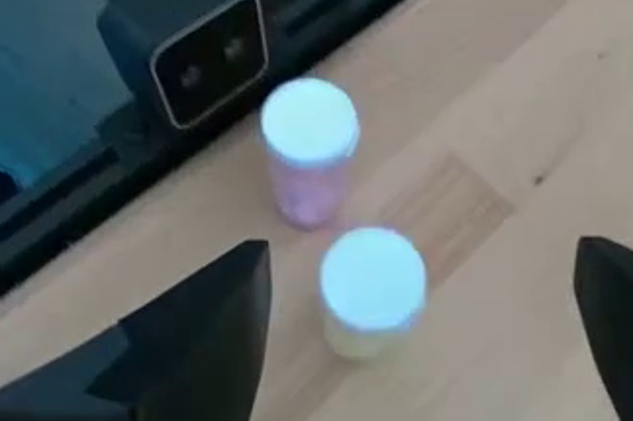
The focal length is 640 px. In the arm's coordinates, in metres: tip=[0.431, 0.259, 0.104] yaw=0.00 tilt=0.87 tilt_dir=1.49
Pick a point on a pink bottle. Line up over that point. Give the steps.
Pink bottle: at (306, 149)
Spot straight below the gripper: (375, 390)
Offset right in the picture: about -0.025 m
Offset up in the picture: about 0.053 m
Picture right, in the arm's axes = (cos(yaw), sin(yaw)) = (cos(0.00), sin(0.00)) = (1.000, 0.000)
Picture up, in the arm's axes = (-sin(yaw), cos(yaw)) = (0.000, 1.000)
Move = offset right * picture right + offset up * picture up = -0.025 * (1.000, 0.000) + 0.053 * (0.000, 1.000) = (-0.025, 0.053) m
Goal = tip + move = (0.431, 0.259) + (-0.025, 0.053) = (0.406, 0.312) m
Distance to move = sqrt((-0.025)^2 + 0.053^2) = 0.059 m
Lined up before the move (within 0.02 m)? 0.059 >= 0.02, so no
